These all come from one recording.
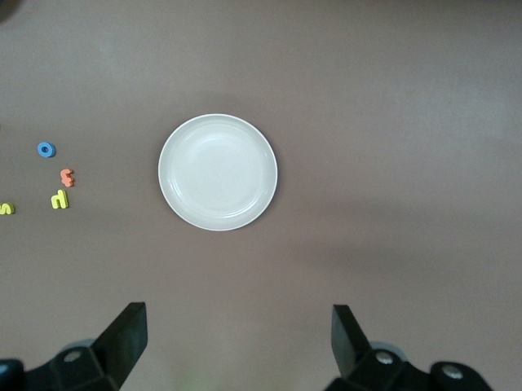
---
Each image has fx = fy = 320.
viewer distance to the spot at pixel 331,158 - 54.9 cm
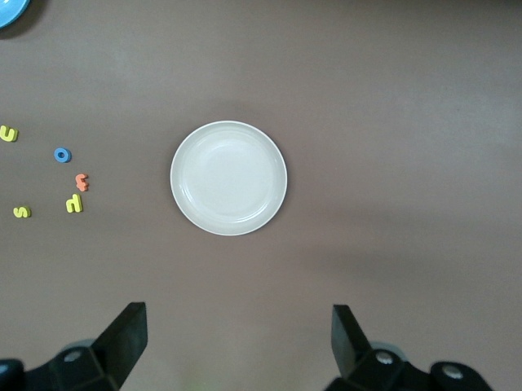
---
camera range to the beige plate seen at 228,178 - 55.7 cm
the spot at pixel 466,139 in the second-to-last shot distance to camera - 54.5 cm
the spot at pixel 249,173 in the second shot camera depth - 55.4 cm
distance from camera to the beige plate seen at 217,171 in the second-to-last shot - 54.6 cm
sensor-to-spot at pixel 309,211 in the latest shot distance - 57.3 cm
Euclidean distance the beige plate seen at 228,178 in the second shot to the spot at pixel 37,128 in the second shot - 34.6 cm
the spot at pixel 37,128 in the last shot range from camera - 54.6 cm
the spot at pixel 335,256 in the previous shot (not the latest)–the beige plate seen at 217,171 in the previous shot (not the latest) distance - 26.7 cm
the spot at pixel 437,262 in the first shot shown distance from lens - 59.5 cm
